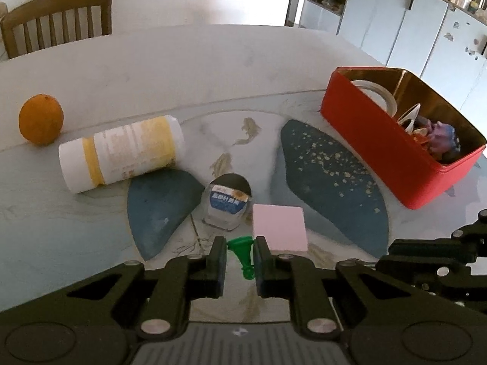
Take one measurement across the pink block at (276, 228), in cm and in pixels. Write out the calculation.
Physical size ~ 4.3 cm
Edges: (252, 227), (306, 231)
Apparent size = sqrt((306 - 252)**2 + (231 - 227)**2) = 54 px
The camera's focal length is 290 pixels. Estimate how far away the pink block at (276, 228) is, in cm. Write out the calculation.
Distance = focal length * physical size / apparent size = 290 * 4.3 / 54 = 23.1 cm
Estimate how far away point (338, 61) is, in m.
0.492
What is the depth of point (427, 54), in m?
1.613
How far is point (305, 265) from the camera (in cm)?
9.4
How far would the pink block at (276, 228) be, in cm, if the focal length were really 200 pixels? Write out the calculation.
Distance = focal length * physical size / apparent size = 200 * 4.3 / 54 = 15.9 cm
